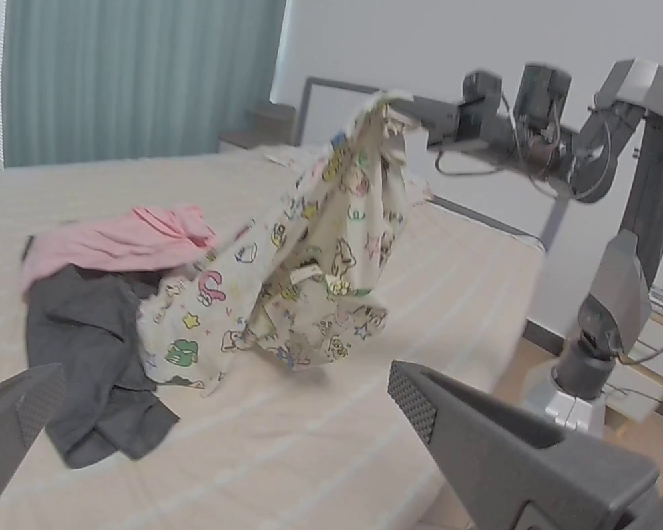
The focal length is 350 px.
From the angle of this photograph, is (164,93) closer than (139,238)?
No

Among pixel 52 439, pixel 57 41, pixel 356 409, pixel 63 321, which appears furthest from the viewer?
pixel 57 41

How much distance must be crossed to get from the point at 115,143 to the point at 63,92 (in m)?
0.37

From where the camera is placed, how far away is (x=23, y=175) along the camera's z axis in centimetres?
82.5

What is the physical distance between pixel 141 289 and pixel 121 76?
4.210 feet

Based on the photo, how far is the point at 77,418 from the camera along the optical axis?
1.054 feet

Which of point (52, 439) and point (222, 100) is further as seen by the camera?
point (222, 100)

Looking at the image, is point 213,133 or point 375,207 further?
point 213,133

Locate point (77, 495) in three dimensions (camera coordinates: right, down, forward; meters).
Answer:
(-0.242, 0.263, 0.273)

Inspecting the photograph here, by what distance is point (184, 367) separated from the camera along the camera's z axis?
1.439ft

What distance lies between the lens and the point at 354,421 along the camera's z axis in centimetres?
49.5

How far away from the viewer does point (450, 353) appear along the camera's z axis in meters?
0.68

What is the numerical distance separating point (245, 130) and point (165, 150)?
614 millimetres

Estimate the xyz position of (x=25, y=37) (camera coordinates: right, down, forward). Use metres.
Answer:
(-1.159, -0.883, 0.801)

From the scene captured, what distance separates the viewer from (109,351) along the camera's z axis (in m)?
0.40

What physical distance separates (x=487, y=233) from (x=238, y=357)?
1190 mm

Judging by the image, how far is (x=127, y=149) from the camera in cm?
144.4

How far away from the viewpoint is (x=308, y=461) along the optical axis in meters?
0.42

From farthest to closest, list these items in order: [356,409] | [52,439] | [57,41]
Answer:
[57,41]
[356,409]
[52,439]

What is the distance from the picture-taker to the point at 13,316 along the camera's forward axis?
1.337 ft

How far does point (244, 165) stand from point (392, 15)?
107.7 cm

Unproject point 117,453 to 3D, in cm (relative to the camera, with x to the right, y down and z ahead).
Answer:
(-22.9, 23.3, 33.4)

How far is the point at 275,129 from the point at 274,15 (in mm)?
732
